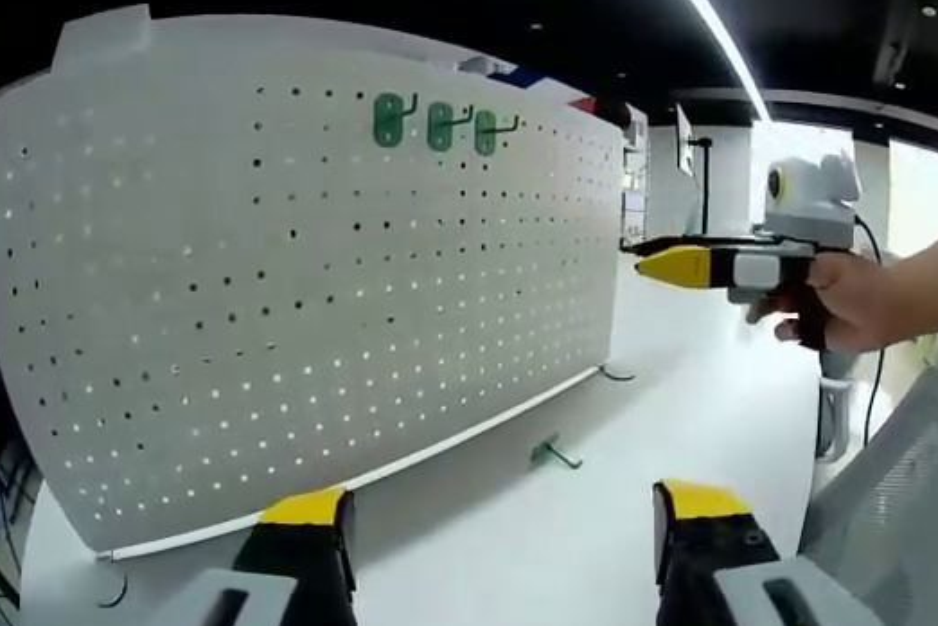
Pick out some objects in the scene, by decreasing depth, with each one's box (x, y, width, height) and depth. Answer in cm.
- green hook: [530, 434, 54, 36], 37.9 cm
- green hook: [428, 103, 46, 48], 29.7 cm
- green hook: [374, 94, 45, 54], 26.2 cm

